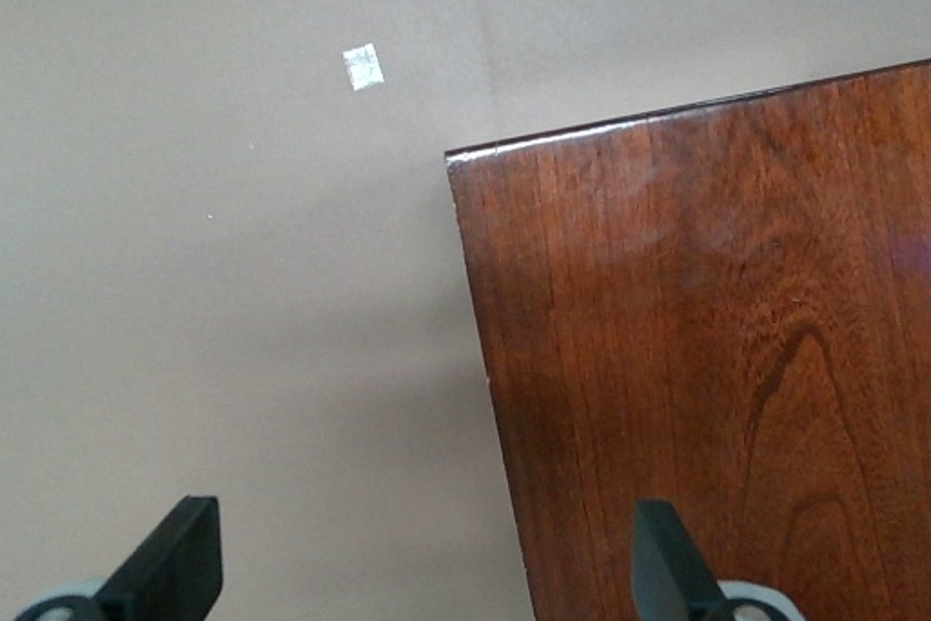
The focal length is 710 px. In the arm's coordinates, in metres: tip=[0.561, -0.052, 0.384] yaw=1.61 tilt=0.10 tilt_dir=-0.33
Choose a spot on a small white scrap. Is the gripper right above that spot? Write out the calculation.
Small white scrap: at (363, 68)
Where the gripper would land: (469, 251)
Gap right in the picture ~ -0.077 m
Gap up in the picture ~ 0.139 m
Picture right, in the arm's axes = (cos(yaw), sin(yaw)) = (cos(1.61), sin(1.61)) = (-0.039, 0.999)
Picture up, in the arm's axes = (-sin(yaw), cos(yaw)) = (-0.999, -0.039)
Move = gap right * picture right + gap up * picture up = -0.077 * (-0.039, 0.999) + 0.139 * (-0.999, -0.039) = (-0.136, -0.082) m
Target = tip + move = (0.561, -0.052) + (-0.136, -0.082) = (0.425, -0.134) m
Distance to move = sqrt((-0.136)**2 + (-0.082)**2) = 0.159 m
Lined up (within 0.02 m)? 0.159 >= 0.02, so no
